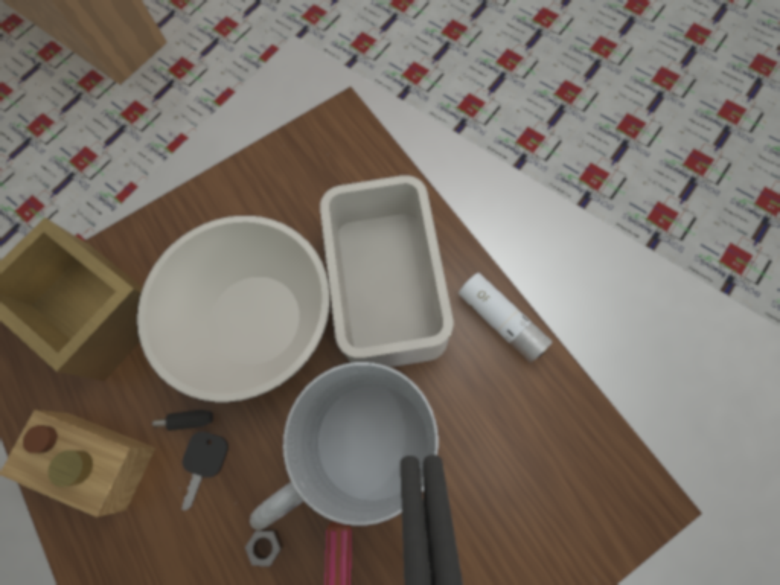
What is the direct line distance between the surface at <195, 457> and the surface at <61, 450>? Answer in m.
0.080

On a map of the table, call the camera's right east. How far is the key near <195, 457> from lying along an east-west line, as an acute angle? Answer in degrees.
74

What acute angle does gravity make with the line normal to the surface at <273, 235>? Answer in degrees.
69

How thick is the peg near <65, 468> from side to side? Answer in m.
0.021

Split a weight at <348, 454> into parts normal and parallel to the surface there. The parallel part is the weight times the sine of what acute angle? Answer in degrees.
0

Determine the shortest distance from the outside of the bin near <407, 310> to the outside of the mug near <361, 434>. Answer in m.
0.009

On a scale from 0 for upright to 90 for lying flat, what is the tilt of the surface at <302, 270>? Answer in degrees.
31

